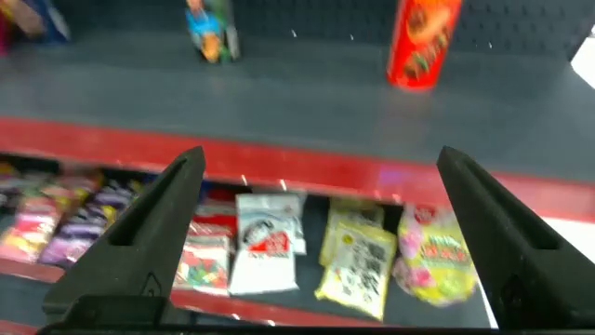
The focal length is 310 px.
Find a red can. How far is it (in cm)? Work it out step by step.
Position in the image: (426, 17)
Opposite edges: (393, 33), (447, 48)
Size in pixels = √((447 − 393)² + (48 − 33)²) = 56 px
Real size ≈ 6.4 cm
Distance from the camera = focal length × real size ÷ size in pixels = 310 × 6.4 ÷ 56 = 35.4 cm
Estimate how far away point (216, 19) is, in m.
0.41
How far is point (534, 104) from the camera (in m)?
0.37
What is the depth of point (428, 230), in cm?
54.7
